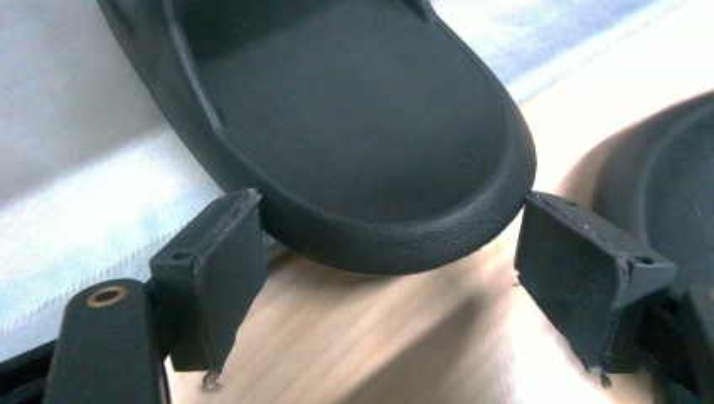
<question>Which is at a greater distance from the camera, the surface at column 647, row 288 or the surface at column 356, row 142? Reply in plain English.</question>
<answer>The surface at column 356, row 142 is deeper.</answer>
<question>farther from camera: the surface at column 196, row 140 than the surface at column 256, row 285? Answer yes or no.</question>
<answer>yes</answer>
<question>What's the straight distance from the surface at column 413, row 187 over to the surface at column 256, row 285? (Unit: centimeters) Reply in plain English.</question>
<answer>Roughly 4.7 cm.</answer>
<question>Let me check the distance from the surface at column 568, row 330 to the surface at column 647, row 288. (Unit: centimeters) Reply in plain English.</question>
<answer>It's about 1.9 cm.</answer>
